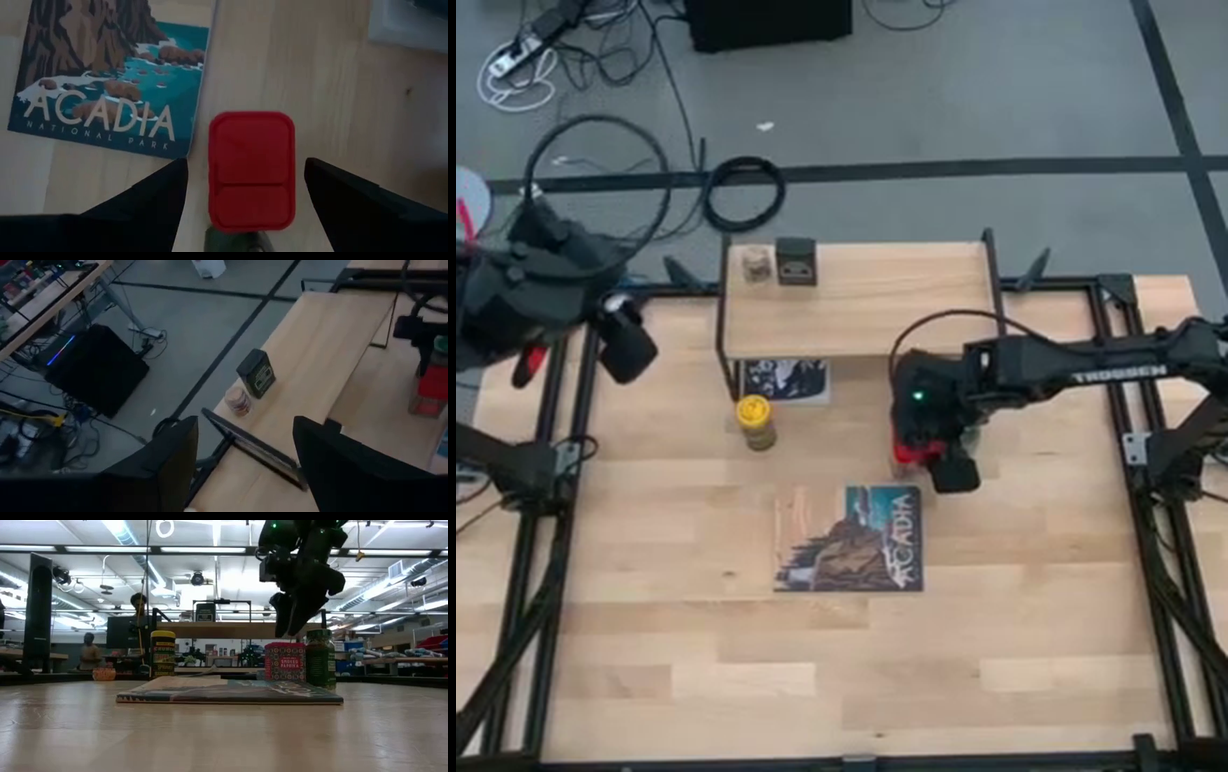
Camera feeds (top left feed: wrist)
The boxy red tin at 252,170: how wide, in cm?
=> 4.6 centimetres wide.
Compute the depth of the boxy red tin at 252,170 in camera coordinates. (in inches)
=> The boxy red tin at 252,170 sits about 4.8 inches away.
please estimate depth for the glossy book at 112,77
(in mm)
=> Around 189 millimetres.
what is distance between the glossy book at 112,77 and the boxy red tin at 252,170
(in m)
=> Somewhere around 0.143 metres.
